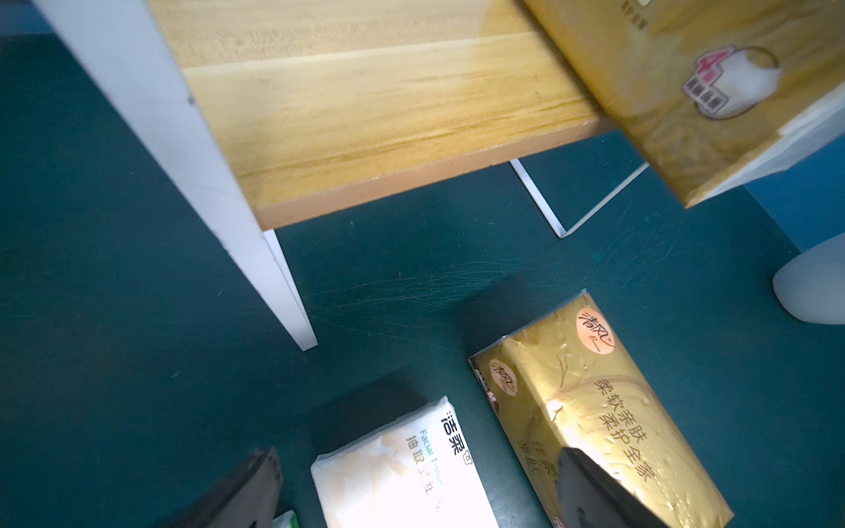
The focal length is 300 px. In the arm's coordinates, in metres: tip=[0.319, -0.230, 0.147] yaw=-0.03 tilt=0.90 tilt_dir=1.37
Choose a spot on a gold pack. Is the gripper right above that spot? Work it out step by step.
Gold pack: at (663, 91)
Spot straight below the gripper: (388, 431)
Gap right in the image: about 0.082 m
Gap up in the image: about 0.111 m
Image right, in the arm's axes = (cos(yaw), sin(yaw)) = (cos(-0.03), sin(-0.03)) = (1.000, -0.030)
Image up, in the arm's axes = (-sin(yaw), cos(yaw)) = (0.030, 1.000)
Move = gap right * image right + gap up * image up = 0.082 * (1.000, -0.030) + 0.111 * (0.030, 1.000) = (0.085, 0.109) m
Target = tip + move = (0.319, -0.230) + (0.085, 0.109) = (0.404, -0.121) m
Distance to move = sqrt(0.085^2 + 0.109^2) = 0.138 m
Lined up (within 0.02 m)? 0.138 >= 0.02, so no
